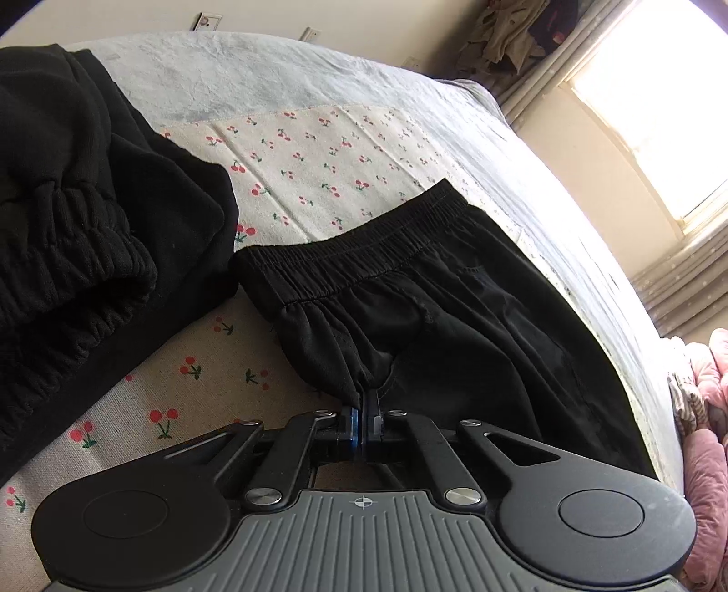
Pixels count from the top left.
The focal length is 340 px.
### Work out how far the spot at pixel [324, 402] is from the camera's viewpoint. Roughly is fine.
19 centimetres

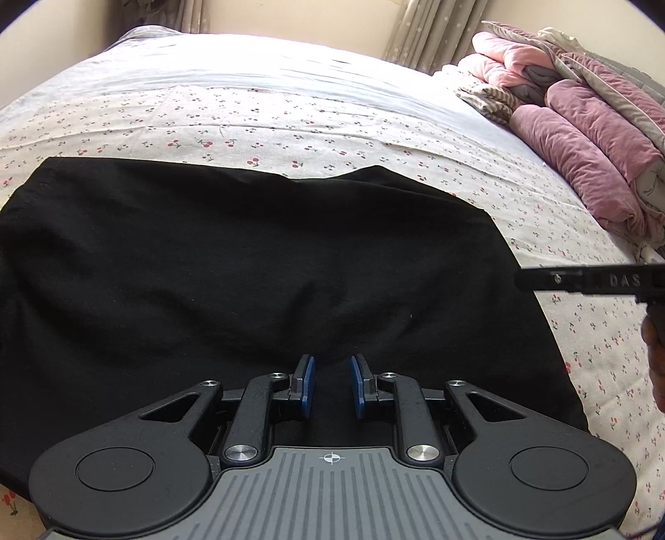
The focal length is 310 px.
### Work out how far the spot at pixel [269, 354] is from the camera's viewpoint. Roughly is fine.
16 centimetres

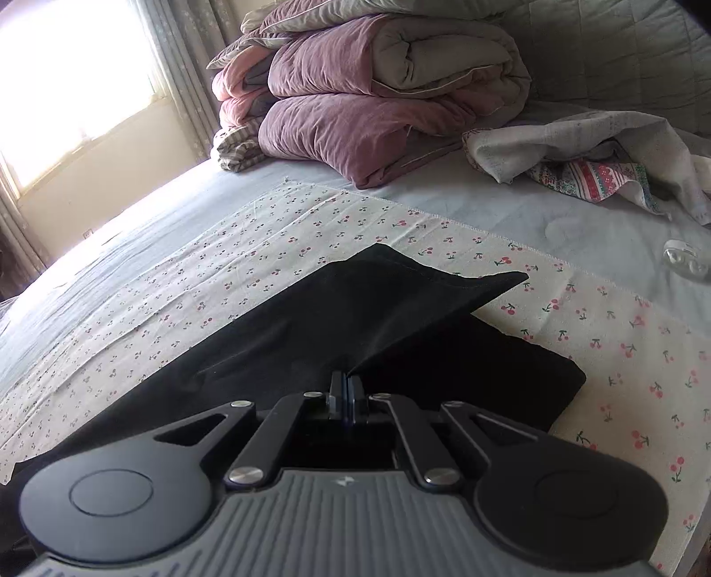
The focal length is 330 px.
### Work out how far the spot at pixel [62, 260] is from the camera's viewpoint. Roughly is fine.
105 centimetres

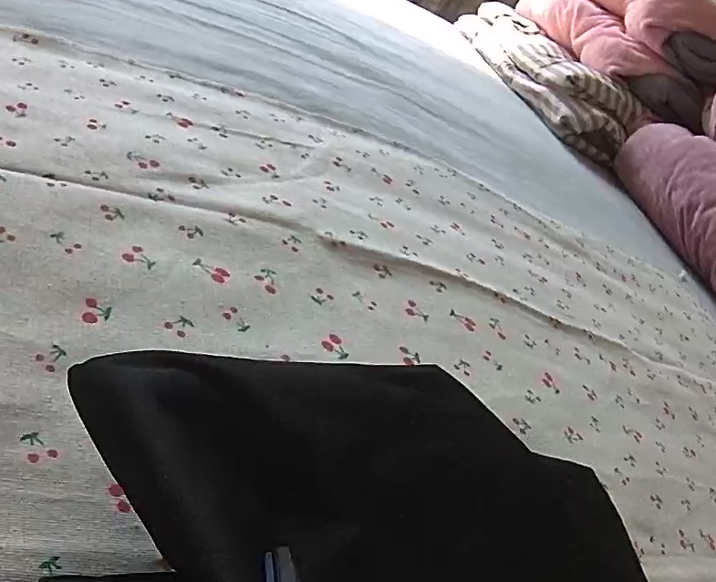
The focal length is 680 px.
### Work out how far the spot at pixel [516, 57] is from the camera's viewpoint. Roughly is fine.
121 centimetres

